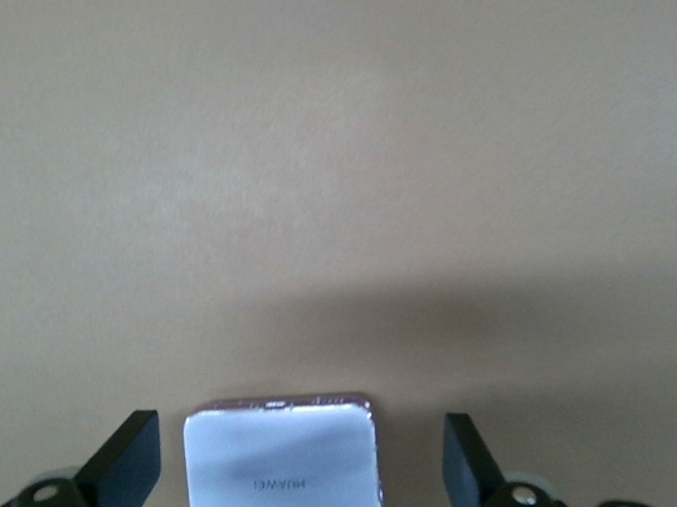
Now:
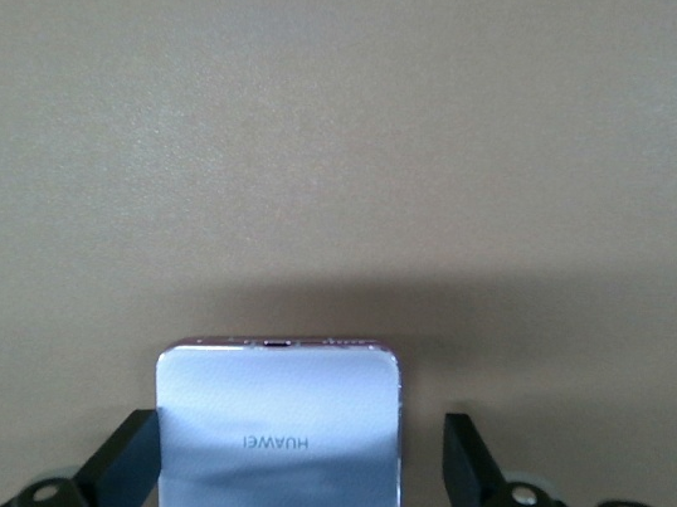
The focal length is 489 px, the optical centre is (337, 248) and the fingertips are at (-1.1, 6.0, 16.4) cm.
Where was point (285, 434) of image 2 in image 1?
[286, 477]
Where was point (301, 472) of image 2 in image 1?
out of view
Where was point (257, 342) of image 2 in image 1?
[260, 404]
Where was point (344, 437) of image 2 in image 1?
[332, 478]
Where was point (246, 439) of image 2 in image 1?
[256, 483]
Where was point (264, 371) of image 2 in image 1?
[266, 430]
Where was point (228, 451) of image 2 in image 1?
[243, 492]
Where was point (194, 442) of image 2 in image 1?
[216, 486]
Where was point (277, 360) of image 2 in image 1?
[275, 420]
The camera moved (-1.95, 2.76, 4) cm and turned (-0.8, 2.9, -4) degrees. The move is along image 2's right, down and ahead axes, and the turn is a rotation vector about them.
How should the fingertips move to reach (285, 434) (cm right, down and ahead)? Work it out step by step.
In image 1: (286, 477)
Lens distortion: small
Without the rotation = (286, 477) rotated by (0.8, -2.9, 4) degrees = (246, 465)
Shift in x = 246 − 285 = -39 px
Pixels from centre = 246 − 337 = -91 px
Depth = (focal length × move right − pixels from centre × move ahead) ÷ shift = (489 × (-1.95) − (-91) × 4) ÷ (-39) = (-953.55 − (-364)) ÷ (-39) = -589.55 ÷ (-39) = 15.1 cm
Right of the camera = (x − centre x) × depth ÷ focal length = (285 − 337) × 15.1 ÷ 489 = -1.6 cm
Down from the camera = (y − centre y) × depth ÷ focal length = (434 − 248) × 15.1 ÷ 489 = 5.7 cm
Offset = (right, down, depth) − fingertips = (-1.6, 5.7, 15.1) − (-1.1, 6.0, 16.4) = (-0.5, -0.3, -1.3) cm
If I closed now, would that point be between the fingertips? yes
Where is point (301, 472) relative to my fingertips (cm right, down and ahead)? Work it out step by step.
In image 1: out of view, so can't triangulate
Depth by eye ≈ 14.7 cm
Right of the camera = (x − centre x) × depth ÷ focal length = (301 − 337) × 14.7 ÷ 489 = -1.1 cm
Down from the camera = (y − centre y) × depth ÷ focal length = (472 − 248) × 14.7 ÷ 489 = 6.7 cm
Offset = (right, down, depth) − fingertips = (-1.1, 6.7, 14.7) − (-1.1, 6.0, 16.4) = (0.0, 0.7, -1.7) cm
If I closed now, would that point be between the fingertips? yes
